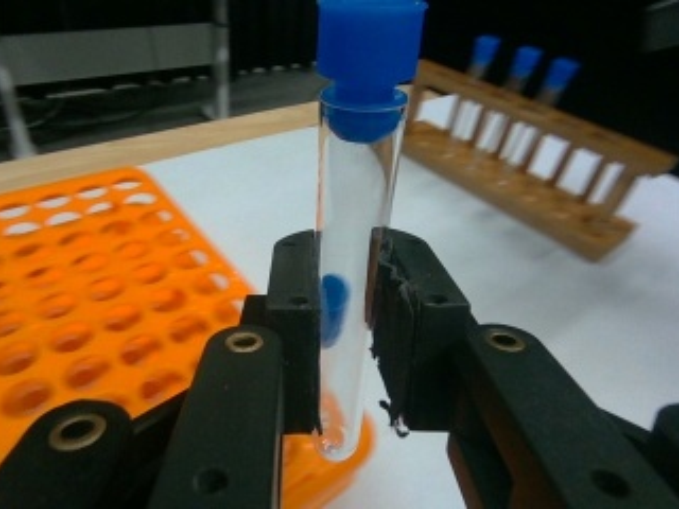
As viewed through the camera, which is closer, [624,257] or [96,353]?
[96,353]

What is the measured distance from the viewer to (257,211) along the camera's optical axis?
36.8cm

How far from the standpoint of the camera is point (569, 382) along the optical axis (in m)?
0.066

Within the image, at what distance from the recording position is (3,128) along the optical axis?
165.0 cm

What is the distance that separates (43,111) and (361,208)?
2125mm

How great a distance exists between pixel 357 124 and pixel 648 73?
3.735 feet

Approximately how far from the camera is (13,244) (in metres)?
0.227

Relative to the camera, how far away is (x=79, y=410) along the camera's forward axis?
0.196 ft

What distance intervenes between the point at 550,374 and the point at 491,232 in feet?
1.129

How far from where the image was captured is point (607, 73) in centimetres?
102.6

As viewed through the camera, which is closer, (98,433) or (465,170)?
(98,433)

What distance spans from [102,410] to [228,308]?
15.9 cm

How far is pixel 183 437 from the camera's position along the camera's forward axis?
2.07 inches

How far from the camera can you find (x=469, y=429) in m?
0.073

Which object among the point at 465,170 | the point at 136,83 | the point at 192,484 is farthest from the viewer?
the point at 136,83

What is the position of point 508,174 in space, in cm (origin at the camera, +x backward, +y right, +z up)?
(-45.2, 15.9, 7.6)

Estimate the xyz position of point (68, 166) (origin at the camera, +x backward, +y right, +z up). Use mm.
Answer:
(-414, -256, 84)
